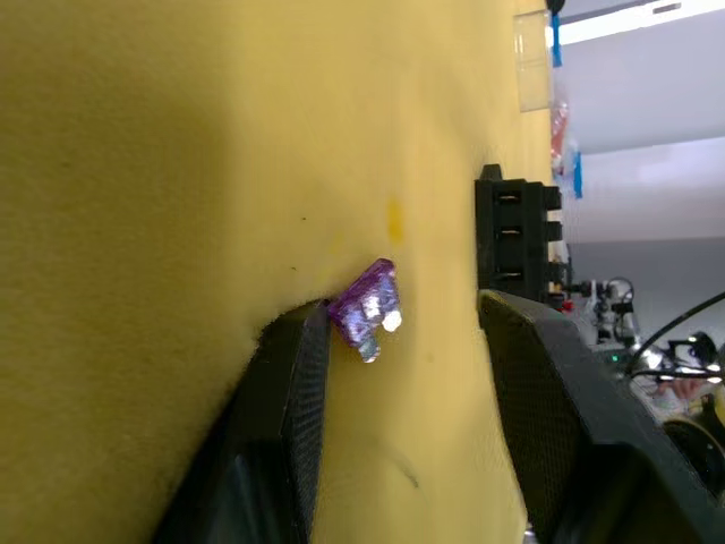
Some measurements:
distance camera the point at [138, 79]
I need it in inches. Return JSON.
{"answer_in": 2.4}

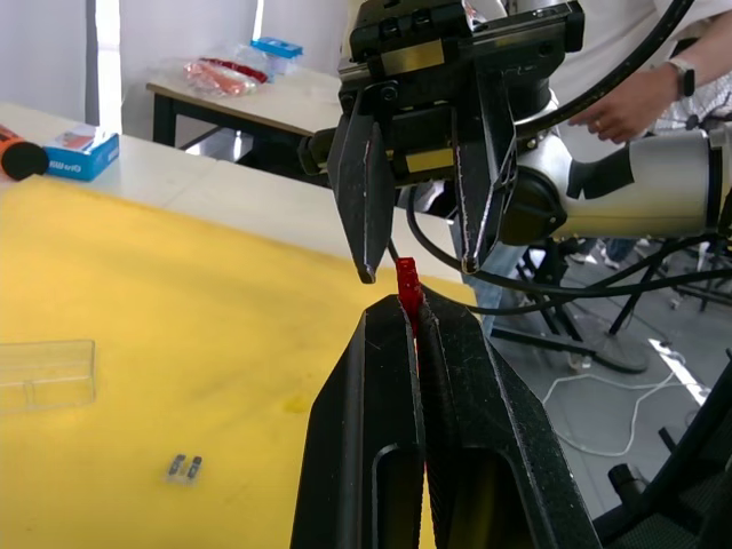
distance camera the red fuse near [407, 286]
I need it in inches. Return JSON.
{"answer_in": 3.7}

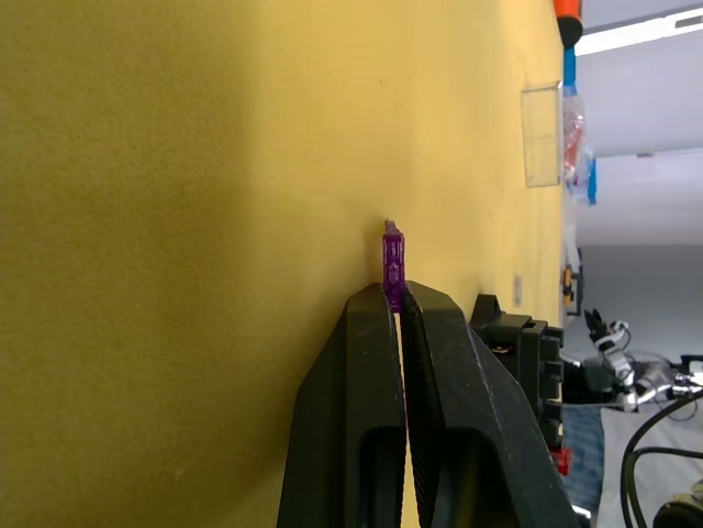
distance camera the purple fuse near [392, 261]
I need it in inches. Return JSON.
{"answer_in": 3.8}

